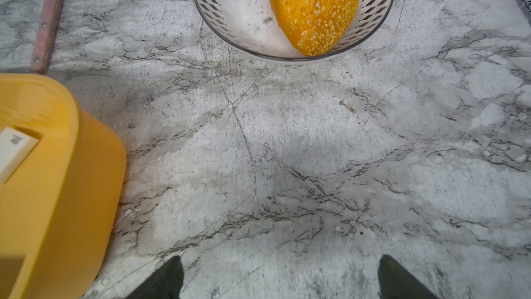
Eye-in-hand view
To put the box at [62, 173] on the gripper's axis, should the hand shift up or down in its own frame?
up

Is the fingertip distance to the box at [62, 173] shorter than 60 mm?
no

